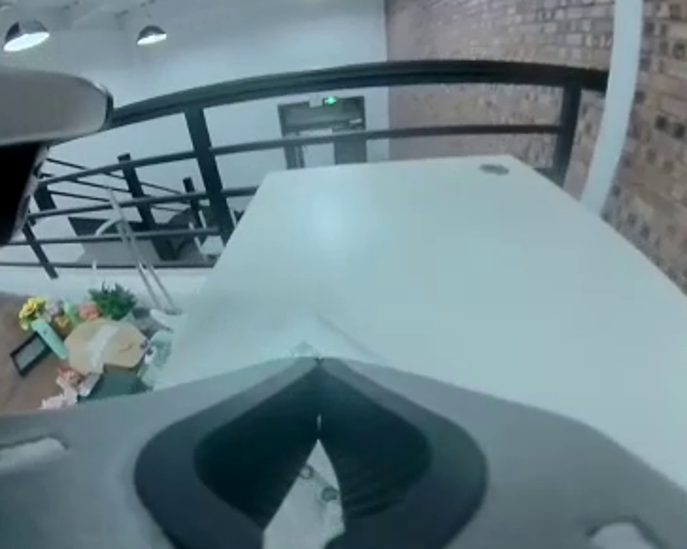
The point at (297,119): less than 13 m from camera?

yes

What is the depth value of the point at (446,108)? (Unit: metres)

I'd estimate 2.513 m.

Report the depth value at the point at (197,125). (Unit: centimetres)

85.0 cm from the camera.

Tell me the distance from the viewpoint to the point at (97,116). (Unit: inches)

Roughly 3.3 in.

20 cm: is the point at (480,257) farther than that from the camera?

yes

